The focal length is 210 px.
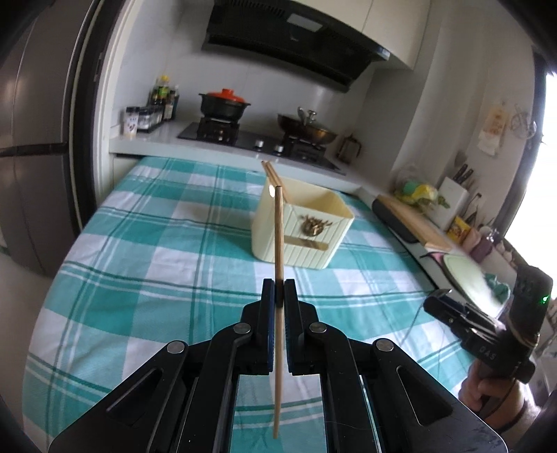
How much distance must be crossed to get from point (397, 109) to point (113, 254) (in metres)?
1.343

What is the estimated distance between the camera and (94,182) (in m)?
0.548

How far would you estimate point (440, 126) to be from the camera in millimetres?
808

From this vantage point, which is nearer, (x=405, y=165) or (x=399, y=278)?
(x=399, y=278)

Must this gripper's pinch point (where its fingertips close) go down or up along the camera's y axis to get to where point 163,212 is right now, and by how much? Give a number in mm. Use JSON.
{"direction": "up", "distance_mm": 74}

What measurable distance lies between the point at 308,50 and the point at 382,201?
0.874 m

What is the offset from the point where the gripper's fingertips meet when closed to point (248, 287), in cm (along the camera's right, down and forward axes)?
(-4.6, 5.6, 20.6)

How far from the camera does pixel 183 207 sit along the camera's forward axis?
17.93 inches

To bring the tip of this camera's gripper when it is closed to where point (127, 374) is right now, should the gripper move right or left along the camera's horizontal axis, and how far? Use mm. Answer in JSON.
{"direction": "left", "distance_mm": 168}

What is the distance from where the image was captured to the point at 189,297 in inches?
11.12

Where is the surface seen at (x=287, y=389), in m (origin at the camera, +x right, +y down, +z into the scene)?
(0.013, 0.195, 0.211)

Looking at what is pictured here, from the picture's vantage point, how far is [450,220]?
821 mm

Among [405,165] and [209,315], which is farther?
[405,165]

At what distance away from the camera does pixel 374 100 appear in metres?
1.097

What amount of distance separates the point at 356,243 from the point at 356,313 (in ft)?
0.831

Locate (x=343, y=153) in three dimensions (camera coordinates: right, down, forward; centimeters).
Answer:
(43.4, -50.5, 129.3)

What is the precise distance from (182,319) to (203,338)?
39 mm

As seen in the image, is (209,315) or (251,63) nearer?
(209,315)

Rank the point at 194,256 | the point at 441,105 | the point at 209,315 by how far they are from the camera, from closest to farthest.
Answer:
the point at 209,315, the point at 194,256, the point at 441,105

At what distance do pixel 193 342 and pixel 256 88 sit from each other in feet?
4.131

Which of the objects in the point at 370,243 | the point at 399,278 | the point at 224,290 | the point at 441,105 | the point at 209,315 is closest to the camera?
the point at 209,315

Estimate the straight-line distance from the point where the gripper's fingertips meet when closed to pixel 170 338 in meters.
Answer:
0.188

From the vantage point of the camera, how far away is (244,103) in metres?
0.834

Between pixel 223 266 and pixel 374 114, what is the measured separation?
1286 millimetres

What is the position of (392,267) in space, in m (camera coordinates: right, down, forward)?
(0.315, 0.101, 0.520)

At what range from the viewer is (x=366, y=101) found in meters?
1.163

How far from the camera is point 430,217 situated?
90.5cm
